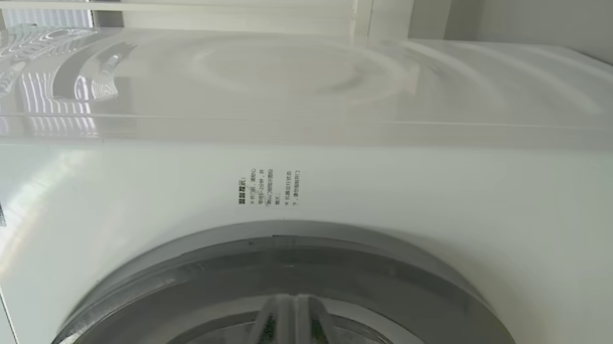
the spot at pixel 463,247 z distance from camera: 409 mm.
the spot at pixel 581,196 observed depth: 398 mm.
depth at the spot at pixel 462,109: 448 mm.
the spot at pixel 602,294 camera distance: 447 mm.
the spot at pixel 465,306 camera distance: 375 mm.
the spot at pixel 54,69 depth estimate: 475 mm.
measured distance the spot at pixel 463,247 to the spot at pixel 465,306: 53 mm.
